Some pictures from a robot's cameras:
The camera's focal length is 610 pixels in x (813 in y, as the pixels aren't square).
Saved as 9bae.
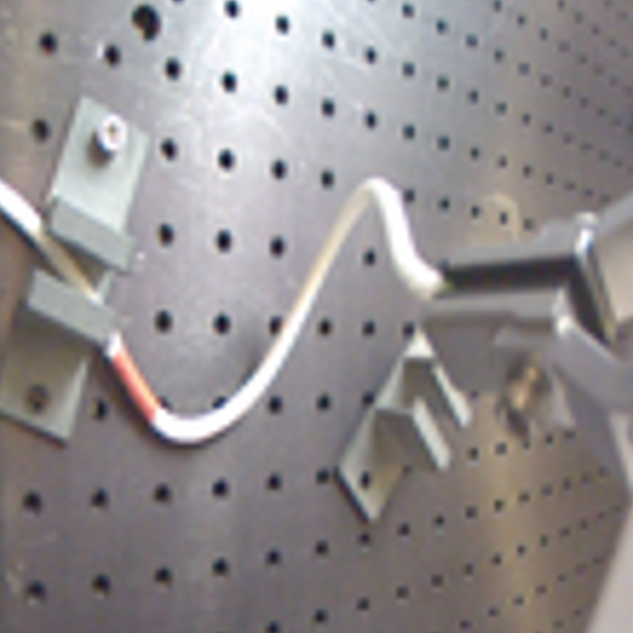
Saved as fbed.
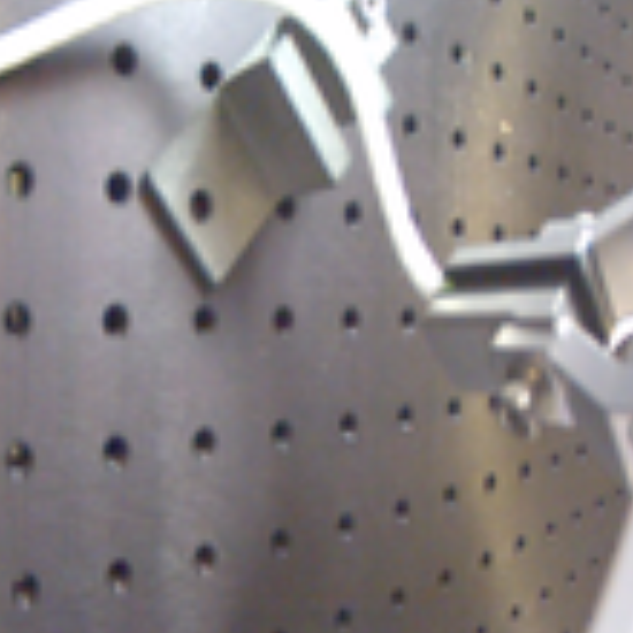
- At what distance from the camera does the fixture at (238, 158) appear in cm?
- 16.1 cm
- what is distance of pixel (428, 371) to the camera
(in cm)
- 21.2 cm
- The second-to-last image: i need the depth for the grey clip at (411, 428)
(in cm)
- 26.5 cm
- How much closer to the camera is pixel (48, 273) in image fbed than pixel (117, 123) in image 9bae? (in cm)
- 6.8 cm
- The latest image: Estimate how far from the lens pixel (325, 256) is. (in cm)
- 18.4 cm
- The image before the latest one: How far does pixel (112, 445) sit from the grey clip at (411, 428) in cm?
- 12.8 cm
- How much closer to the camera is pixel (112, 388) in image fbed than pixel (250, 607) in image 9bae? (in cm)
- 9.9 cm
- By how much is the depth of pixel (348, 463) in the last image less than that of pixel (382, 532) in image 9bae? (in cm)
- 9.5 cm
